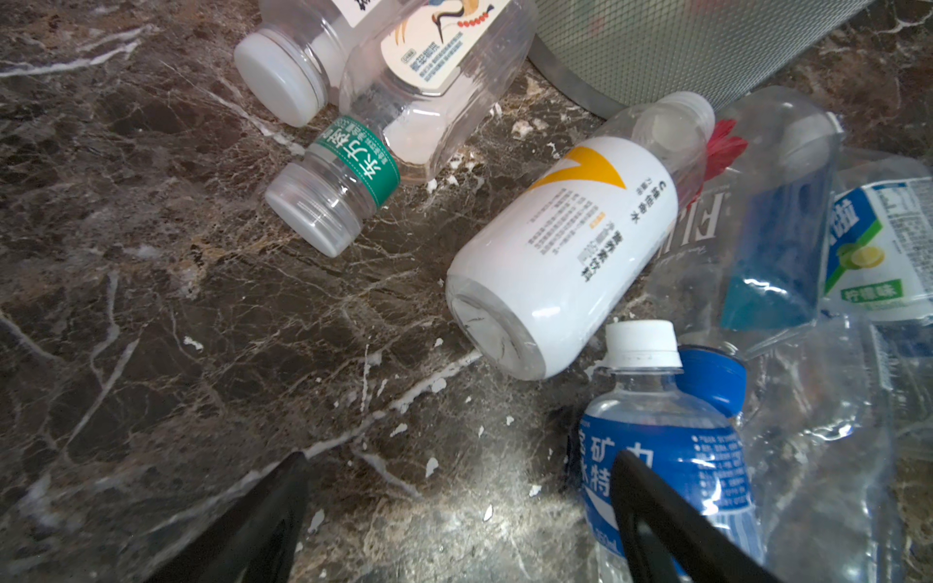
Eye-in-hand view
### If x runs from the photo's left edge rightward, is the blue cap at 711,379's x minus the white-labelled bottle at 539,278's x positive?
yes

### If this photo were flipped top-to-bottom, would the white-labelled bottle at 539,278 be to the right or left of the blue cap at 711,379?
left

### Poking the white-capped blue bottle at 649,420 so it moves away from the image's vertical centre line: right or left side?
left

